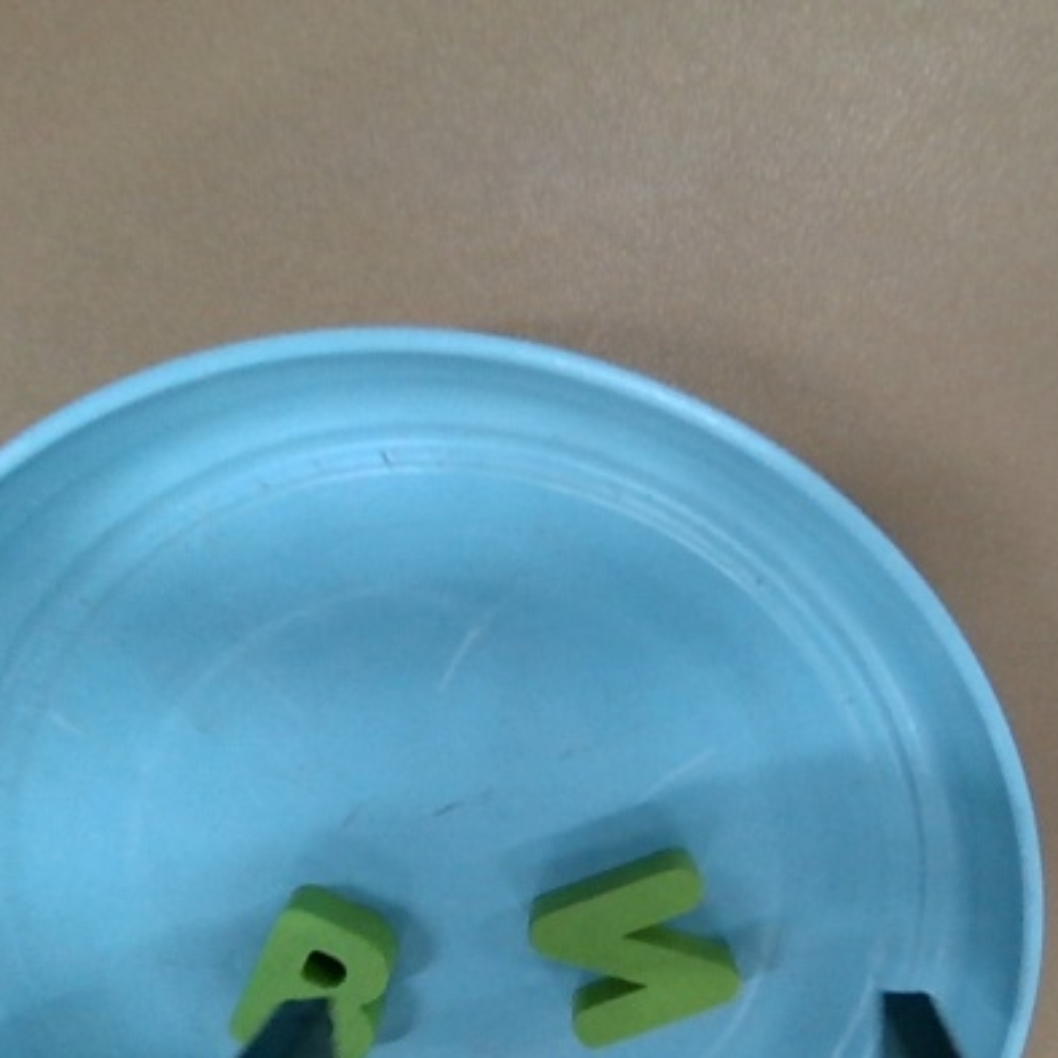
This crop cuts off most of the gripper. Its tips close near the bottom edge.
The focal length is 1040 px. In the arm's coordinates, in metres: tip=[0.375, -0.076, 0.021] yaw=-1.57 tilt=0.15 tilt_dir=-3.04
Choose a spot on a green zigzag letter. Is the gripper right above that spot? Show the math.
Green zigzag letter: at (637, 949)
Going straight down, the gripper lands at: (610, 960)
Error right in the picture ≈ 0.004 m
Error up in the picture ≈ 0.002 m
Picture right, in the arm's axes = (cos(yaw), sin(yaw)) = (cos(-1.57), sin(-1.57)) = (0.001, -1.000)
Picture up, in the arm's axes = (-sin(yaw), cos(yaw)) = (1.000, 0.001)
Move = error right * picture right + error up * picture up = 0.004 * (0.001, -1.000) + 0.002 * (1.000, 0.001) = (0.002, -0.004) m
Target = tip + move = (0.375, -0.076) + (0.002, -0.004) = (0.377, -0.080) m
Distance to move = sqrt(0.002^2 + (-0.004)^2) = 0.004 m
Lined up (within 0.02 m)? 0.004 < 0.02, so yes
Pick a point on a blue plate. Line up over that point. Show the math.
Blue plate: at (404, 538)
Going straight down, the gripper lands at: (610, 960)
Error right in the picture ≈ -0.032 m
Error up in the picture ≈ 0.074 m
Picture right, in the arm's axes = (cos(yaw), sin(yaw)) = (cos(-1.57), sin(-1.57)) = (0.001, -1.000)
Picture up, in the arm's axes = (-sin(yaw), cos(yaw)) = (1.000, 0.001)
Move = error right * picture right + error up * picture up = -0.032 * (0.001, -1.000) + 0.074 * (1.000, 0.001) = (0.074, 0.032) m
Target = tip + move = (0.375, -0.076) + (0.074, 0.032) = (0.449, -0.044) m
Distance to move = sqrt(0.074^2 + 0.032^2) = 0.081 m
Lined up to begin with (within 0.02 m)? 0.081 >= 0.02, so no
